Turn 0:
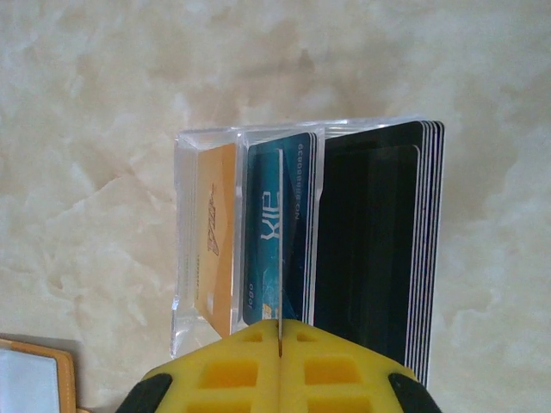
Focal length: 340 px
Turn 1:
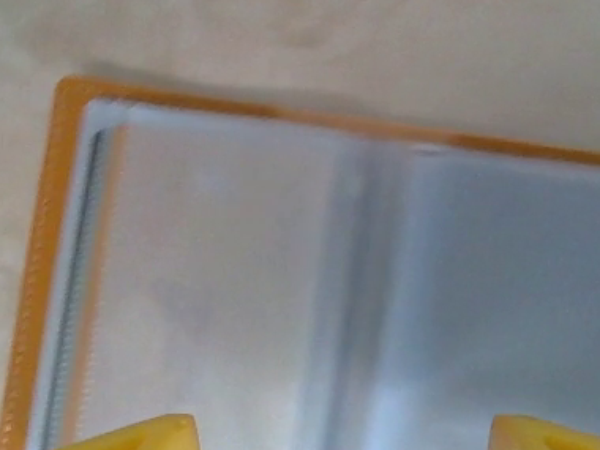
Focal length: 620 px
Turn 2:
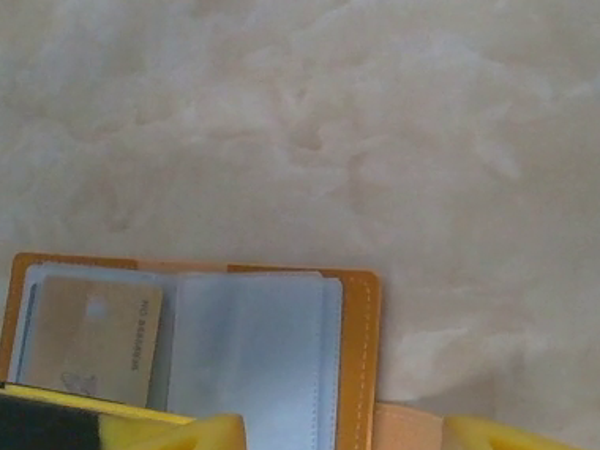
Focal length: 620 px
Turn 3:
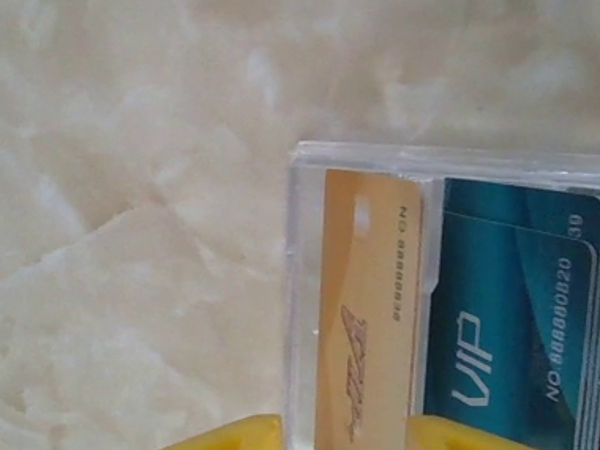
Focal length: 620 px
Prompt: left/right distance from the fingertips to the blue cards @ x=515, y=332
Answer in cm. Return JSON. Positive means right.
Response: {"right_cm": 3.5}

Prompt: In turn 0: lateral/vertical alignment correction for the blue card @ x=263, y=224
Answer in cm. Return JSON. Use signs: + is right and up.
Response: {"right_cm": -0.6, "up_cm": 0.4}

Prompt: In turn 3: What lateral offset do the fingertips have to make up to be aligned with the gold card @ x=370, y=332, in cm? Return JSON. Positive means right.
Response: {"right_cm": 0.6}

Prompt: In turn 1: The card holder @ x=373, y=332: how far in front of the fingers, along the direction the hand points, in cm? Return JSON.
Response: {"result_cm": 4.3}

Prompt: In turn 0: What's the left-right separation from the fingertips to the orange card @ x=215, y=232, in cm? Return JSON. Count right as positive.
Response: {"right_cm": -2.8}

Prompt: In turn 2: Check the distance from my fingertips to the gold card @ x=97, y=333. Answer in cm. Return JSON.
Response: {"result_cm": 16.2}

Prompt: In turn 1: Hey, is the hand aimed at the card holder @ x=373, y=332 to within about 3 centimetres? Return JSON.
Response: {"result": true}

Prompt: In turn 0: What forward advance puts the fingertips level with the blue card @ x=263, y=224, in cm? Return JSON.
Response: {"result_cm": 5.9}

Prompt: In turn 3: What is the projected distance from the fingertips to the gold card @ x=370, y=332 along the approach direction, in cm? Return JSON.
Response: {"result_cm": 5.0}

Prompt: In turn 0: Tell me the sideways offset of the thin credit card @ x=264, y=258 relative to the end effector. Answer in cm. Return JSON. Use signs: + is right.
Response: {"right_cm": -0.5}

